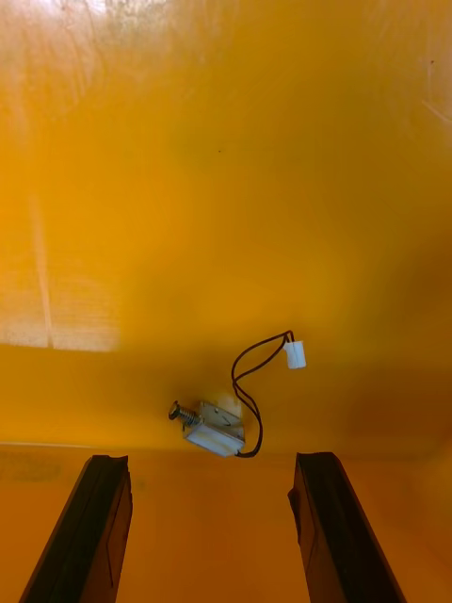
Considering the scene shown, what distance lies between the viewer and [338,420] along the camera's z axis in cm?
14.2

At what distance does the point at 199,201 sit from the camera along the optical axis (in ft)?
0.311

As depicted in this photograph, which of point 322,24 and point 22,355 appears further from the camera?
point 22,355

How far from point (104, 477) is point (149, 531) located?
47mm

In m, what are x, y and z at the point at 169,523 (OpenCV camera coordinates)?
(-0.017, 0.081, 0.129)

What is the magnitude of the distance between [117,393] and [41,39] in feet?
0.339

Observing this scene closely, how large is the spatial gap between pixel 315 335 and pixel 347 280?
0.021 m

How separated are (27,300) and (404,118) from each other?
0.111 meters

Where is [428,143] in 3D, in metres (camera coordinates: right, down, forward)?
(0.052, -0.036, 0.089)

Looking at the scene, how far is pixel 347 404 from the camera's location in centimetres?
13.7

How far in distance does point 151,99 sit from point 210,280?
0.049 metres

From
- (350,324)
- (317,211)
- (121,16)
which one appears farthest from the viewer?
(350,324)

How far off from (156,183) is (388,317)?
8.1cm

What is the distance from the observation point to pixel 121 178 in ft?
0.299

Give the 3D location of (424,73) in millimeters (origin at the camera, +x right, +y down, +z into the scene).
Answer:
(46, -49, 81)

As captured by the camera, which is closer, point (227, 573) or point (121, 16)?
point (121, 16)

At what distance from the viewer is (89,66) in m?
0.078

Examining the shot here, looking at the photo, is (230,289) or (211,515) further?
(211,515)

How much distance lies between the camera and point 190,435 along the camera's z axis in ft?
0.421

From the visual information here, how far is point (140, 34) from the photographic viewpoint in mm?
76

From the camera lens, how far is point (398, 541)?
133 mm

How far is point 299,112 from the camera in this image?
8.5cm

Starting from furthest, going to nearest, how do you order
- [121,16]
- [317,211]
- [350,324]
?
[350,324] → [317,211] → [121,16]
